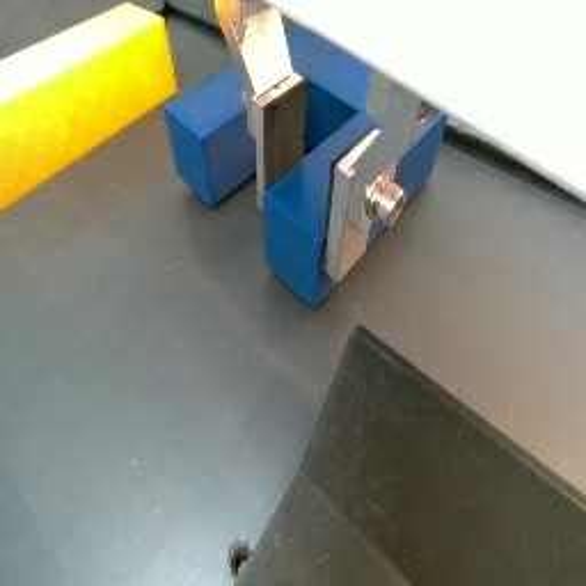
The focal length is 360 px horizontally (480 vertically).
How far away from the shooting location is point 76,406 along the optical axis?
13.5 cm

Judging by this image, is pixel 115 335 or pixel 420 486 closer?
pixel 420 486

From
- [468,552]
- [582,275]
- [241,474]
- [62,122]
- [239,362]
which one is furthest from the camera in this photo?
[62,122]

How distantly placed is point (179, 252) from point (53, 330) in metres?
0.059

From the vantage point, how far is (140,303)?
0.159 m

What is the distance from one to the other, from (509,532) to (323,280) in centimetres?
8.9

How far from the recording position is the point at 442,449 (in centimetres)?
9.5

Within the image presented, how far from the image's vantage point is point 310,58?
0.212 meters

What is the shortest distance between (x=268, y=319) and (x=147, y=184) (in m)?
0.101

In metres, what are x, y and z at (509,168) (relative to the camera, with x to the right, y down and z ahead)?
(0.127, -0.054, 0.202)

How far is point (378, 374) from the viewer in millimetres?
102

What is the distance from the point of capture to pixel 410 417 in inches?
3.86

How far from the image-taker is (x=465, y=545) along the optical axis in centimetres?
9.3

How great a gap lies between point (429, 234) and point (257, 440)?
4.51 inches

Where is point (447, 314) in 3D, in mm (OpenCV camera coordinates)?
(70, 6, 155)

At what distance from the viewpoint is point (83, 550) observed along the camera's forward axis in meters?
0.111

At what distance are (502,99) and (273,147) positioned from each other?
103 millimetres

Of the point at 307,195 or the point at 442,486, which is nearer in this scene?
the point at 442,486

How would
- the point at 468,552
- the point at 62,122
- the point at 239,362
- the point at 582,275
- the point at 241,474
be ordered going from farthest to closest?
the point at 62,122
the point at 582,275
the point at 239,362
the point at 241,474
the point at 468,552

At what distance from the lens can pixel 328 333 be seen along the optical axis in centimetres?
15.1

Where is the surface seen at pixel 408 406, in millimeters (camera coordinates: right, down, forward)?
(34, 23, 98)

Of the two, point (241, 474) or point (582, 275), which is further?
point (582, 275)

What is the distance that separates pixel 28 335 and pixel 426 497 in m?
0.161
